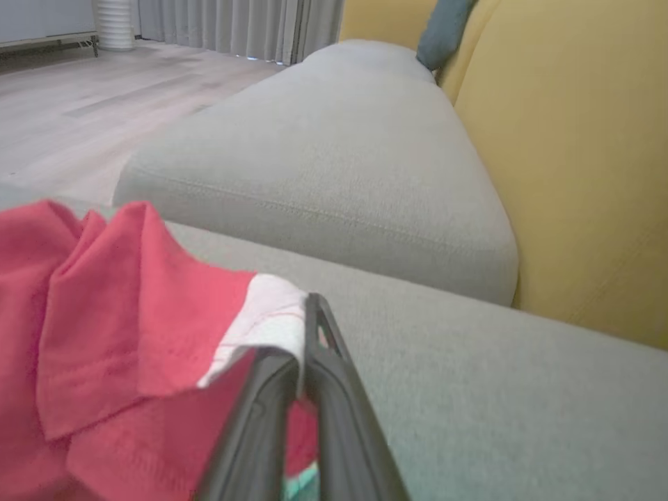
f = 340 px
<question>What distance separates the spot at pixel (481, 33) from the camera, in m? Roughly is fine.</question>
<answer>1.19</answer>
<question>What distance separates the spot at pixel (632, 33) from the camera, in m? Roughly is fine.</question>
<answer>0.41</answer>
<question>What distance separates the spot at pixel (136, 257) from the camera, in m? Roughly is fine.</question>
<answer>0.12</answer>
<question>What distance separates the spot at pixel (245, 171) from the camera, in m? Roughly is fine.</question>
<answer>0.44</answer>
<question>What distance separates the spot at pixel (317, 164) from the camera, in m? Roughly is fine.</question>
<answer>0.47</answer>
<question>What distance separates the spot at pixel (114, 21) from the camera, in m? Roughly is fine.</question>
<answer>2.54</answer>
